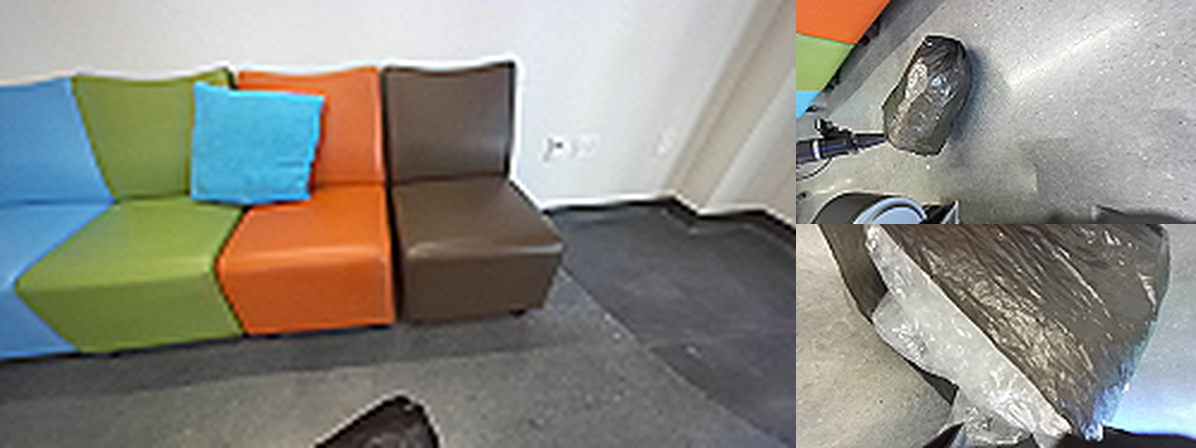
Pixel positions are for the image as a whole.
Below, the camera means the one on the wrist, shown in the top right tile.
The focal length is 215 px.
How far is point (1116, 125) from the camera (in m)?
0.478
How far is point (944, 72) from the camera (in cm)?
59.1
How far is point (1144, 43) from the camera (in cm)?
44.8
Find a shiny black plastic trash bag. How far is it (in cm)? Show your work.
Location: (930, 98)
Edges: (901, 150), (956, 41)
Size in the image = sqrt((956 - 901)^2 + (150 - 41)^2) = 122 px
Actual size: about 35.3 cm
Depth = focal length * actual size / size in the image = 215 * 35.3 / 122 = 62.2 cm
